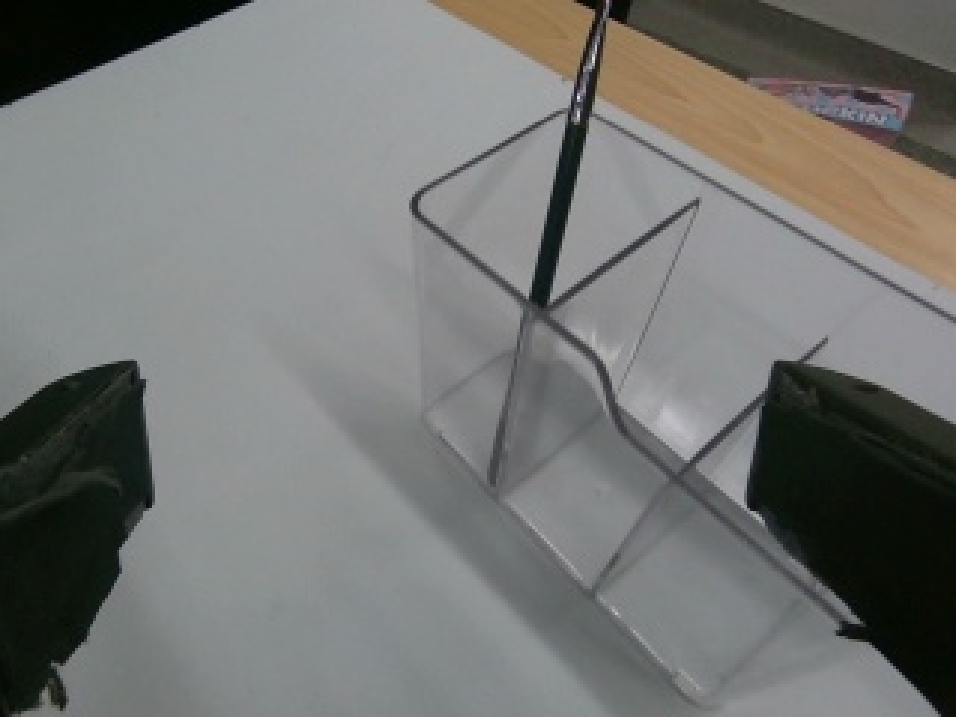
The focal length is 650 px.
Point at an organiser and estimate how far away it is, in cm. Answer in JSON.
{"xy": [593, 392], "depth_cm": 13.5}
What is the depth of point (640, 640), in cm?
19.0
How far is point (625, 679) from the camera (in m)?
0.18
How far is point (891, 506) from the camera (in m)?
0.07
